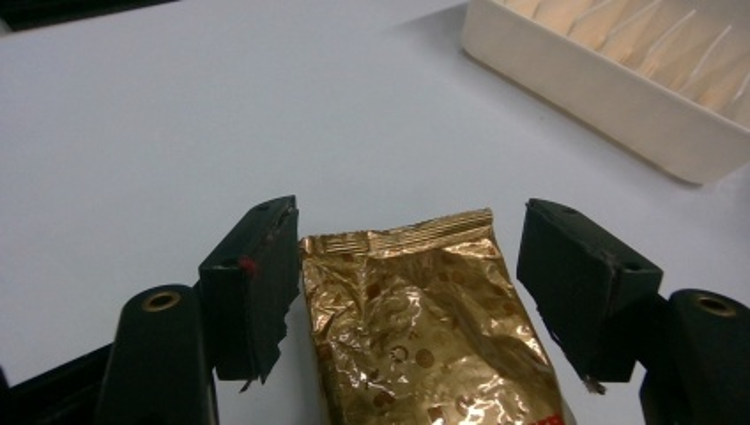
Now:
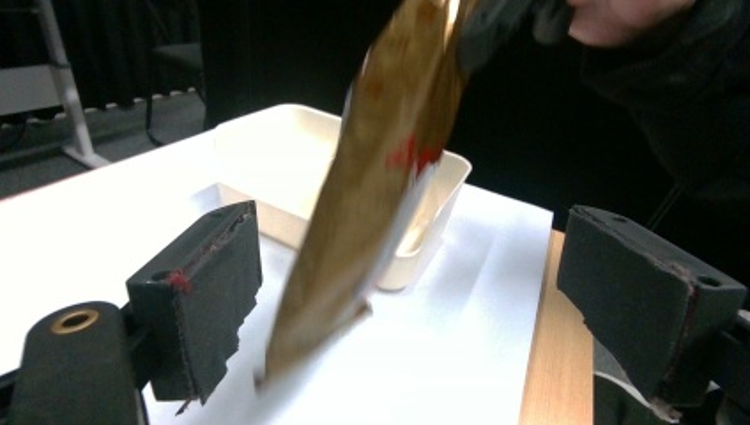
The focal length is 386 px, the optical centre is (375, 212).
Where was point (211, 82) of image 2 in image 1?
out of view
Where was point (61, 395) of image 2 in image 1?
on the gripper
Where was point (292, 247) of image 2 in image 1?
[548, 103]
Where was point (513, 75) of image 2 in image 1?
out of view
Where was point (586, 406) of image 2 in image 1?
out of view
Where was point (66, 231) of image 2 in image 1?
[290, 34]
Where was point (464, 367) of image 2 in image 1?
out of view
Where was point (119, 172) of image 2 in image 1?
out of view
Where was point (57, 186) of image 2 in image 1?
out of view
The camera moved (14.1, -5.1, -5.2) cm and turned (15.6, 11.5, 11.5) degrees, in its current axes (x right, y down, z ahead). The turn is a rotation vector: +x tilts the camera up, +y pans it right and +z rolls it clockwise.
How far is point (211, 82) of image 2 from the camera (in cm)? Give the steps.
In image 1: out of view, so can't triangulate
Estimated depth ≈ 145.4 cm
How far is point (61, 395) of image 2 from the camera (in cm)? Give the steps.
In image 1: it moves with the camera, so can't triangulate
Estimated depth ≈ 4.7 cm
